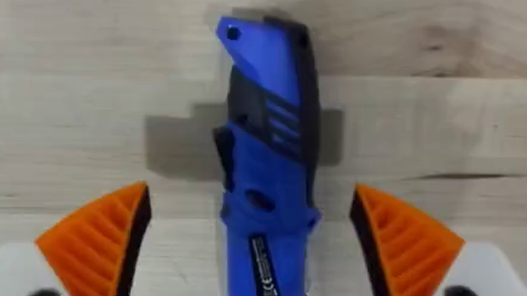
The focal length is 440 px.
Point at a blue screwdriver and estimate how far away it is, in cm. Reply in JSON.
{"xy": [267, 145], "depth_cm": 22.0}
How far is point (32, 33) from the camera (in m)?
0.241
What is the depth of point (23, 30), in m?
0.241
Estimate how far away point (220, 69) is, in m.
0.245
